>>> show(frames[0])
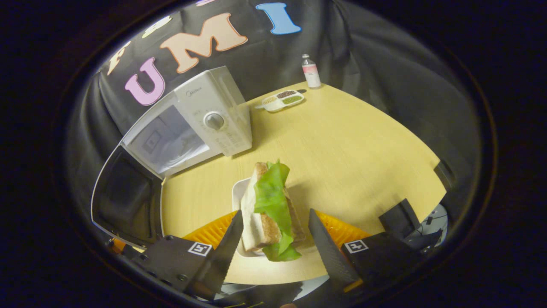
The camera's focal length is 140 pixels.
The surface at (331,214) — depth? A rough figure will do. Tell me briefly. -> Roughly 19 cm.
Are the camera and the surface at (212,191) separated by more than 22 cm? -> Yes
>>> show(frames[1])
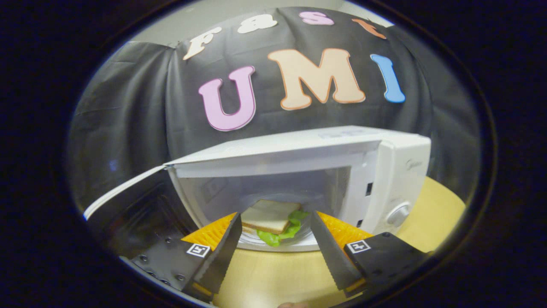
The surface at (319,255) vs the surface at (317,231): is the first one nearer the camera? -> No
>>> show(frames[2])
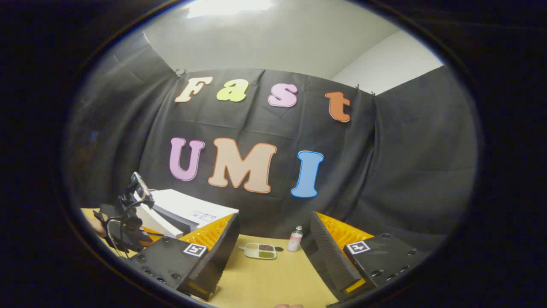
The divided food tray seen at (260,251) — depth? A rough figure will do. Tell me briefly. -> Close to 53 cm.
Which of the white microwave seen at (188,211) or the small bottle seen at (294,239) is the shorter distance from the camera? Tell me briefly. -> The white microwave is nearer.
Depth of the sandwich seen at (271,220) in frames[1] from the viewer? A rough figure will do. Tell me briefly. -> Its depth is about 24 cm.
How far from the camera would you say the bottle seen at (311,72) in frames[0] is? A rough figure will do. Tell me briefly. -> 45 cm.
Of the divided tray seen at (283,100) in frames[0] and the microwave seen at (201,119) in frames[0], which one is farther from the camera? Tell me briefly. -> The divided tray is further away.
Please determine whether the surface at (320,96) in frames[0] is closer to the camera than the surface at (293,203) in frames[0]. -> No
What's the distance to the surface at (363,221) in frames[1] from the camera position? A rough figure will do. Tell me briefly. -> It's about 17 cm away.
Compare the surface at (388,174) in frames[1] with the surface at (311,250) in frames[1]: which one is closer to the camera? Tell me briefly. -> The surface at (388,174) in frames[1] is closest.
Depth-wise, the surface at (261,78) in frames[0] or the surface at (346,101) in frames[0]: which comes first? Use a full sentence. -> It looks like the surface at (346,101) in frames[0] is nearer.
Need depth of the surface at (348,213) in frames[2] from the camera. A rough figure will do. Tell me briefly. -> 76 cm or so.
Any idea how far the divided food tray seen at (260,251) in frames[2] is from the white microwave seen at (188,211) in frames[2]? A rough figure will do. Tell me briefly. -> Approximately 41 cm.
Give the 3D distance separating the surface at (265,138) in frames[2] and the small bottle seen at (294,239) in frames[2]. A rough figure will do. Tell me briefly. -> Close to 65 cm.
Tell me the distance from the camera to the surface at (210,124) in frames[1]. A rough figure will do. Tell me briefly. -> That's 54 cm.
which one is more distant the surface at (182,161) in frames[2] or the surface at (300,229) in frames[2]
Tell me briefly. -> I think the surface at (182,161) in frames[2].
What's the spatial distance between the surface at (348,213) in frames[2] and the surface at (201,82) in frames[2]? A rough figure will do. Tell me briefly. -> Looks like 156 cm.
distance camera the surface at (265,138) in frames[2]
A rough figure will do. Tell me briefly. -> Approximately 78 cm.
